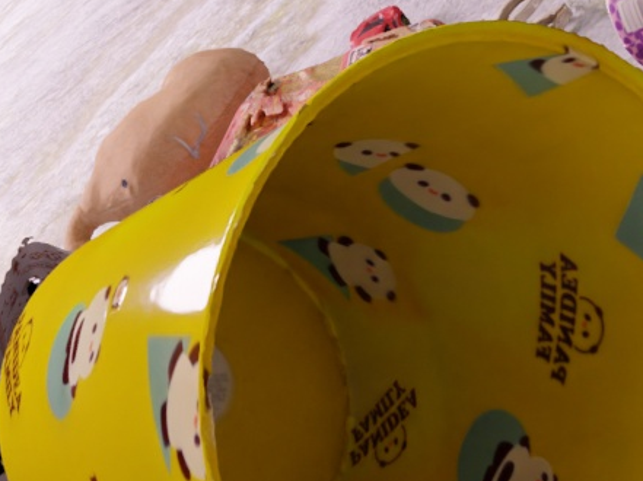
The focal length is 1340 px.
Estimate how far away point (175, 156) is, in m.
1.040
